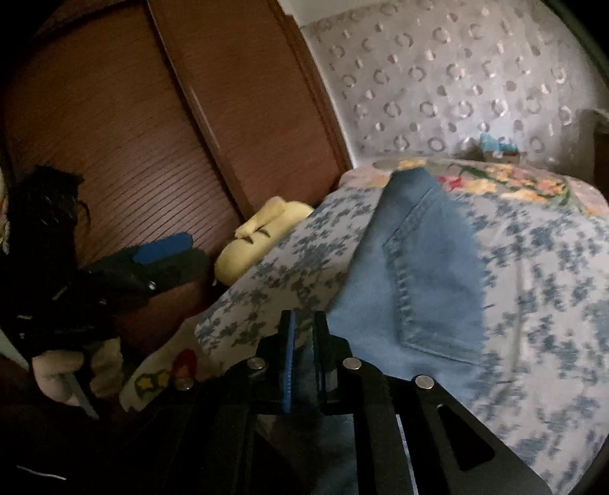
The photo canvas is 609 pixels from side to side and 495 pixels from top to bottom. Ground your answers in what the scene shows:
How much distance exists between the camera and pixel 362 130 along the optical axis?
2.03 meters

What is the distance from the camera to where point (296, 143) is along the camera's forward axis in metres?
1.06

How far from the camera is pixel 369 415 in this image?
0.06 m

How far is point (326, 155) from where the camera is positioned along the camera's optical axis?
4.021ft

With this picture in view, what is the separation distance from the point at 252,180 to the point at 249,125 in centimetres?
24.2

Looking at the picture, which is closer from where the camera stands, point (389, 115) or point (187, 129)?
point (187, 129)

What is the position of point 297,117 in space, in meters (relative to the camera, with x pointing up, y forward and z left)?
(0.733, 1.030, 0.008)

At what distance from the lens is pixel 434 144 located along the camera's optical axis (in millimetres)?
1660

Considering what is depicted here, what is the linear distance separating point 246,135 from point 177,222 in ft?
1.50

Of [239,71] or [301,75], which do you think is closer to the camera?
[239,71]

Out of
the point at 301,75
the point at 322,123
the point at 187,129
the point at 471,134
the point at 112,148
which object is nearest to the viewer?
the point at 112,148

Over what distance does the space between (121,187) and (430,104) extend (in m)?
2.16

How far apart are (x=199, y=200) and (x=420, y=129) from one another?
6.341 ft

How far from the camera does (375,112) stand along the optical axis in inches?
70.97

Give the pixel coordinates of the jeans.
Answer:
[423, 274]

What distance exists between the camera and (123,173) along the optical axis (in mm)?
548

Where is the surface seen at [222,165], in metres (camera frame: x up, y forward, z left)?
(0.365, 0.798, 0.283)

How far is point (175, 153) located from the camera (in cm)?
66.4
